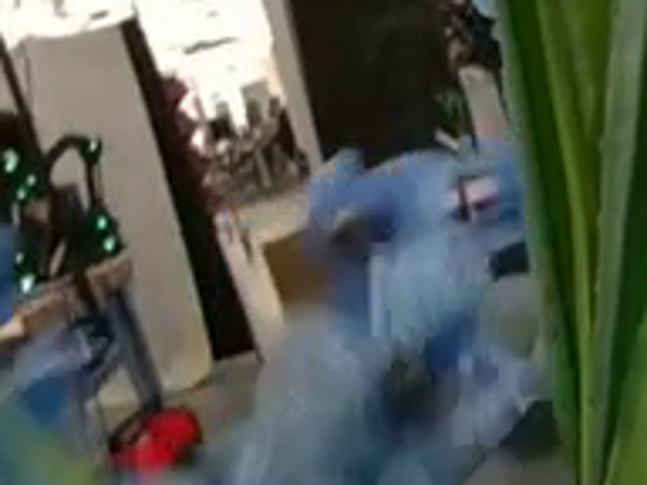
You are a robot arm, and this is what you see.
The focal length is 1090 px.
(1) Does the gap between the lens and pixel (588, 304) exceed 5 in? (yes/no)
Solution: no
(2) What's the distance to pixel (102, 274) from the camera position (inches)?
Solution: approx. 133.0 in
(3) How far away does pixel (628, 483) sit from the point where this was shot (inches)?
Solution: approx. 2.8 in
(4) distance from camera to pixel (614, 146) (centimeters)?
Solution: approx. 7.6 cm
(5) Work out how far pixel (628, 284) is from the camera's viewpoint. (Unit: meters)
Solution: approx. 0.075 m
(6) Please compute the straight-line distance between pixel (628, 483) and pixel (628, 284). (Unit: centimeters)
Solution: approx. 1.4 cm
